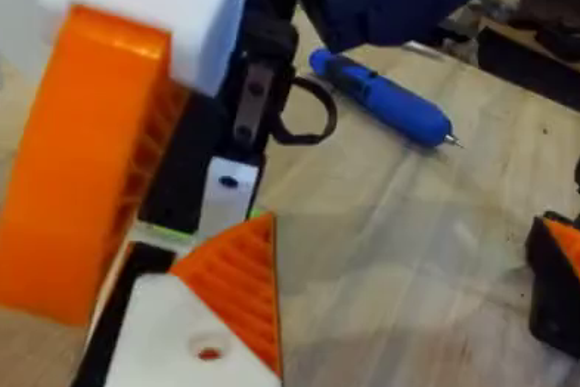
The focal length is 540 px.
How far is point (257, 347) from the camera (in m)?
0.15
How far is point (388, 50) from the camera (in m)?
0.86
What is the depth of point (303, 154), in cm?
54.5
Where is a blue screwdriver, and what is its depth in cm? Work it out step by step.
Location: (399, 108)
Endpoints: (310, 58), (459, 143)
Apparent size = sqrt((459 - 310)^2 + (143 - 58)^2) = 172 px
True size ≈ 21.4 cm
Distance from the camera = focal length * true size / apparent size = 540 * 21.4 / 172 = 67.2 cm
